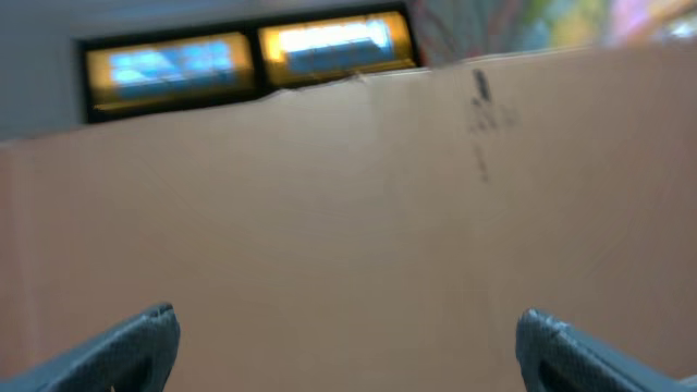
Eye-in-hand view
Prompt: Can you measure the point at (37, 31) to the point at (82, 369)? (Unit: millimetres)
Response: About 2986 millimetres.

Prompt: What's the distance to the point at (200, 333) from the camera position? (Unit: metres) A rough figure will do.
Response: About 0.59 metres.

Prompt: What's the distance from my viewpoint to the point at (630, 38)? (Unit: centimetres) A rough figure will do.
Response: About 101 centimetres.

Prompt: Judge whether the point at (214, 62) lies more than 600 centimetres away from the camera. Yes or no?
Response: No.

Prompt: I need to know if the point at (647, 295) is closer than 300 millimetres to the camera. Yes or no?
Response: No.

